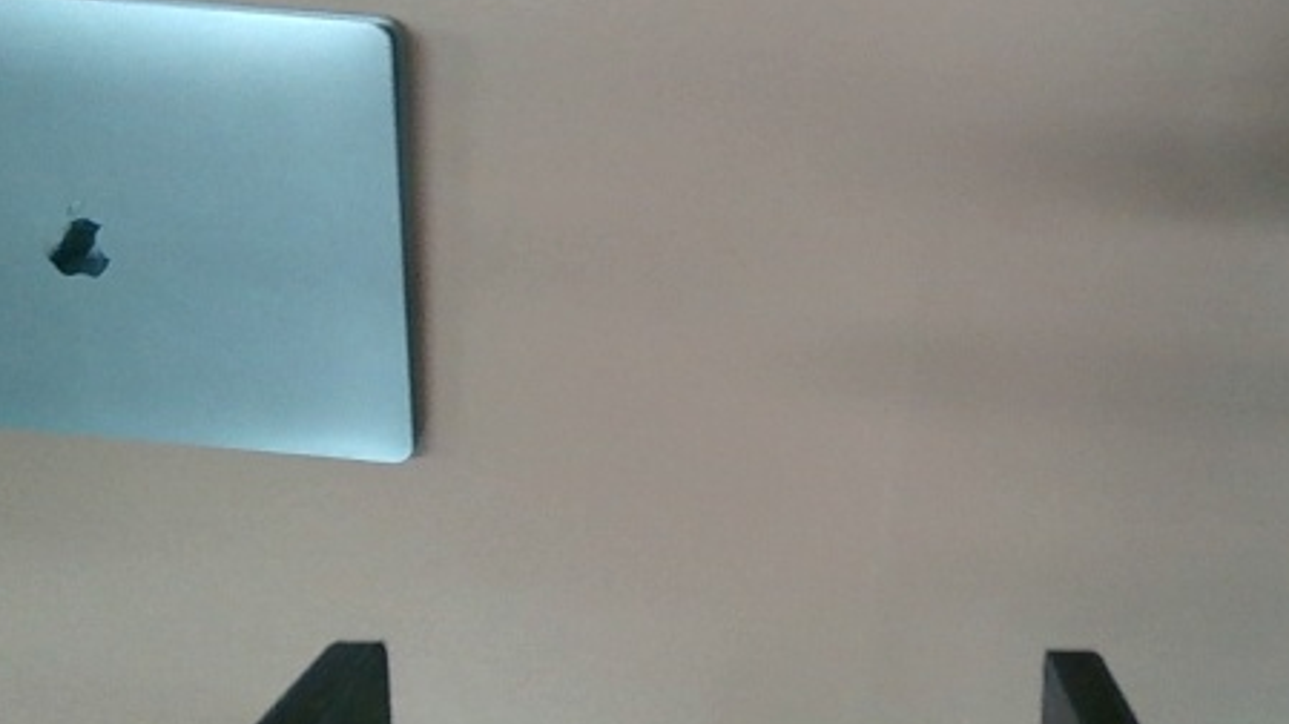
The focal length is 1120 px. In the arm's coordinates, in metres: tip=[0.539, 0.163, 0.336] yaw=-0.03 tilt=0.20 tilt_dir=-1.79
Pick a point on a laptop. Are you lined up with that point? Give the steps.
Laptop: at (139, 199)
Where the gripper would land: (795, 162)
Gap right in the picture ≈ -0.294 m
Gap up in the picture ≈ -0.013 m
Picture right, in the arm's axes = (cos(yaw), sin(yaw)) = (cos(-0.03), sin(-0.03)) = (1.000, -0.030)
Picture up, in the arm's axes = (-sin(yaw), cos(yaw)) = (0.030, 1.000)
Move = gap right × picture right + gap up × picture up = -0.294 × (1.000, -0.030) + (-0.013) × (0.030, 1.000) = (-0.294, -0.004) m
Goal = tip + move = (0.539, 0.163) + (-0.294, -0.004) = (0.245, 0.159) m
Distance to move = √((-0.294)² + (-0.004)²) = 0.294 m
Lined up (within 0.02 m)? 0.294 ≥ 0.02, so no
